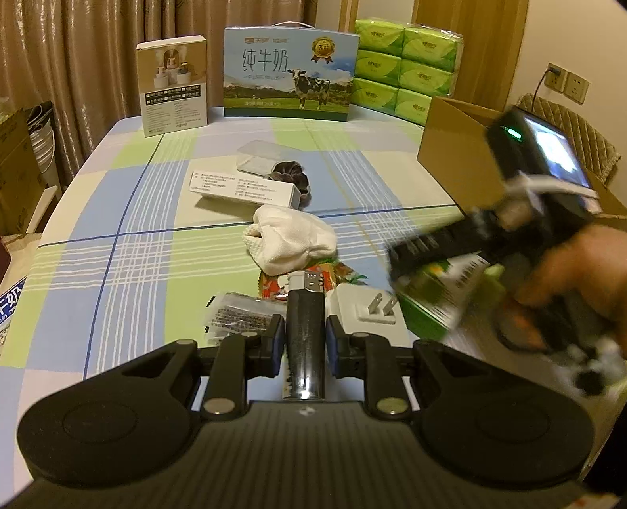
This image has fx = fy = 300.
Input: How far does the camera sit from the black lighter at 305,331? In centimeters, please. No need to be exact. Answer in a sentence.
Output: The estimated depth of the black lighter at 305,331 from the camera is 15 cm.
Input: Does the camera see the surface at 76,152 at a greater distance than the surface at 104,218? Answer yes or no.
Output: yes
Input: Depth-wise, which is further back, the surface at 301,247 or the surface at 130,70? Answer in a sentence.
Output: As for the surface at 301,247 and the surface at 130,70, the farther away is the surface at 130,70.
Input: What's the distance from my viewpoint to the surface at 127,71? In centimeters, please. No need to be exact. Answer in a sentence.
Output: The distance from the camera to the surface at 127,71 is 99 cm.
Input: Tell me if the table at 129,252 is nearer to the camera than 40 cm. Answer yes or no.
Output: yes
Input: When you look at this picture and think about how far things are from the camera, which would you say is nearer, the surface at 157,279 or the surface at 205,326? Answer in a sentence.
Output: Of the surface at 157,279 and the surface at 205,326, the lower depth value goes to the surface at 205,326.
